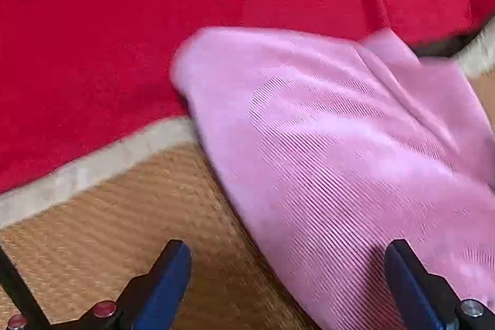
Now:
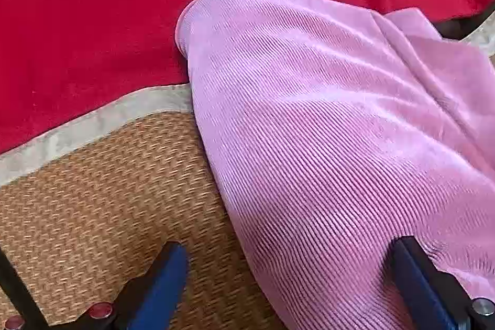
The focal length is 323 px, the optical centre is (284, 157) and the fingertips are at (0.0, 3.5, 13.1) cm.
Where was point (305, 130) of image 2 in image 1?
[307, 153]
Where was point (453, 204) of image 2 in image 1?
[440, 209]
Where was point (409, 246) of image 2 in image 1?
[400, 250]
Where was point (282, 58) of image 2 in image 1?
[279, 92]
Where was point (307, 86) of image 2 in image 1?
[304, 115]
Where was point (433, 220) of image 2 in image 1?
[423, 224]
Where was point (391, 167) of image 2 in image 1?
[383, 182]
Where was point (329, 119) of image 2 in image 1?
[327, 143]
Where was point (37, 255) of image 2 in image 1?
[75, 278]
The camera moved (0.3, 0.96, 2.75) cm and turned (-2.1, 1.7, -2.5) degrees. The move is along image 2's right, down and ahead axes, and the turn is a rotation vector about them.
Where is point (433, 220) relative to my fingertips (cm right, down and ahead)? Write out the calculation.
Same point in image 1: (423, 224)
Lens distortion: too large to triangulate
Depth by eye ≈ 12.9 cm
Right of the camera ≈ 6.5 cm
Down from the camera ≈ 2.7 cm
From the fingertips = (right, down, depth) - fingertips = (6.5, 2.7, 12.9) - (0.0, 3.5, 13.1) = (6.5, -0.8, -0.2) cm
Would closing now pinch that exact spot? no
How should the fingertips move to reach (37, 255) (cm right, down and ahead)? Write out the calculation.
Same point in image 1: (75, 278)
Lens distortion: too large to triangulate
Depth by eye ≈ 17.3 cm
Right of the camera ≈ -17.8 cm
Down from the camera ≈ 7.0 cm
From the fingertips = (right, down, depth) - fingertips = (-17.8, 7.0, 17.3) - (0.0, 3.5, 13.1) = (-17.8, 3.5, 4.2) cm
Would closing now pinch that exact spot? no
